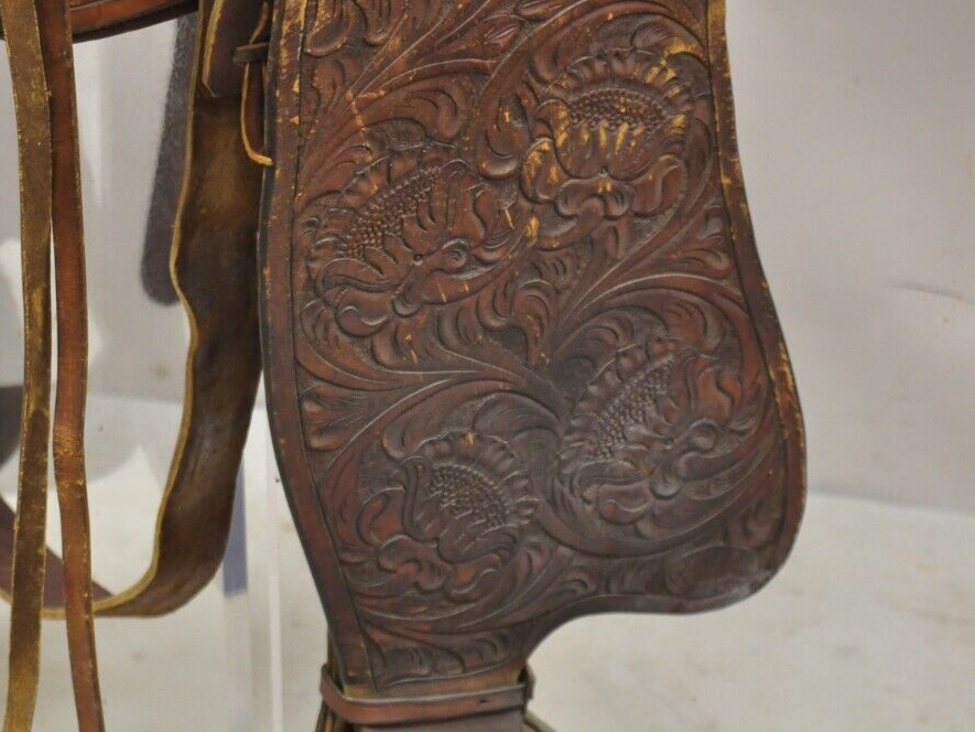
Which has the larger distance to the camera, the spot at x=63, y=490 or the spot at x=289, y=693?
the spot at x=289, y=693
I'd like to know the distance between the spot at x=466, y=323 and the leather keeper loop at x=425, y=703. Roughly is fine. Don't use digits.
fourteen centimetres
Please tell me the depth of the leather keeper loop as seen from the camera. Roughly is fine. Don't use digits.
one hundred nine centimetres
